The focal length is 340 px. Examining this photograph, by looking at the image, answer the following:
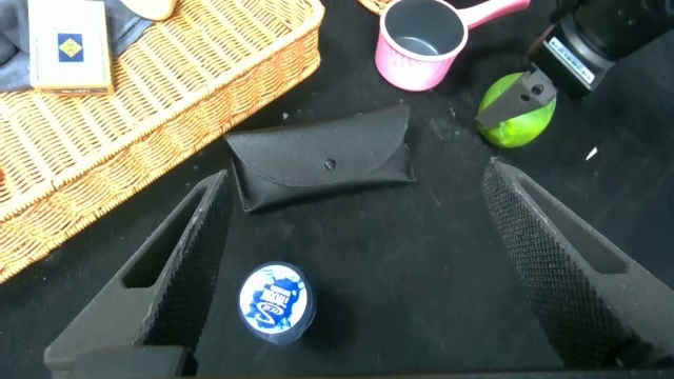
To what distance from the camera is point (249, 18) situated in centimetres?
38.8

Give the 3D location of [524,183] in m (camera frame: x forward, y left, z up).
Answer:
(0.099, -0.057, 0.001)

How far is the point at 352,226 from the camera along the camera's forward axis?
30.9cm

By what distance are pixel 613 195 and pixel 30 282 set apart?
1.764 feet

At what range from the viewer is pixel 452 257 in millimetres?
302

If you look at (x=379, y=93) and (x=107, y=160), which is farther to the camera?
(x=379, y=93)

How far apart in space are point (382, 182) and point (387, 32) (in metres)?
0.170

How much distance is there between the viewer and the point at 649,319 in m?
0.064

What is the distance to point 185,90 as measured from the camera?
348 mm

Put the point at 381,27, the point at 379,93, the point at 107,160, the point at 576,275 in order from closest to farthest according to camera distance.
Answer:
the point at 576,275 < the point at 107,160 < the point at 381,27 < the point at 379,93

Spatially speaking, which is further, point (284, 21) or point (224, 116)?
point (284, 21)

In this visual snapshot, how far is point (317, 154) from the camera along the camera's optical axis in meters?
0.300

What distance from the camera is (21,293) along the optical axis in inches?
10.86

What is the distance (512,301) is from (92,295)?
353 millimetres

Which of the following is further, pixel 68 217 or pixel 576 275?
pixel 68 217

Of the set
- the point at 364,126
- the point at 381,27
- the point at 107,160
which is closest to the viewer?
the point at 107,160

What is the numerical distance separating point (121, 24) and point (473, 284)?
443 mm

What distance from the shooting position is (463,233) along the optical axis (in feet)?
1.022

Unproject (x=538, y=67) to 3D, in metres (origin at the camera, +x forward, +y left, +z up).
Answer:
(0.247, -0.152, 0.088)

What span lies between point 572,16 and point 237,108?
0.912 feet

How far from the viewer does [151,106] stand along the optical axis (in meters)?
0.338

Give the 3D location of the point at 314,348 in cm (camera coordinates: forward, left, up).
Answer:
(26.8, 1.3, -12.7)

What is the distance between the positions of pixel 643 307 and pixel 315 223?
9.98 inches
